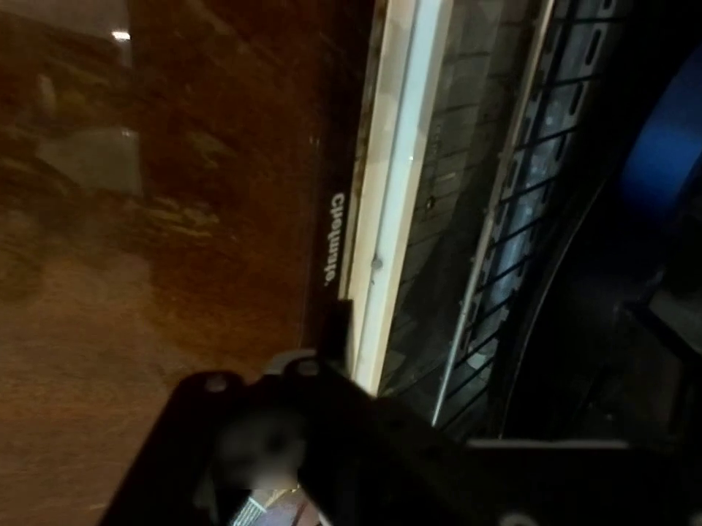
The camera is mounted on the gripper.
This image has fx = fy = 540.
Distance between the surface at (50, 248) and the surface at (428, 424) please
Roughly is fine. 12 cm.
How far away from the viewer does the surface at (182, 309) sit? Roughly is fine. 20 cm.
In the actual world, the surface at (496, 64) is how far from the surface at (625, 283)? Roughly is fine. 11 cm.
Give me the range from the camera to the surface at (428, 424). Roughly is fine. 9 cm.
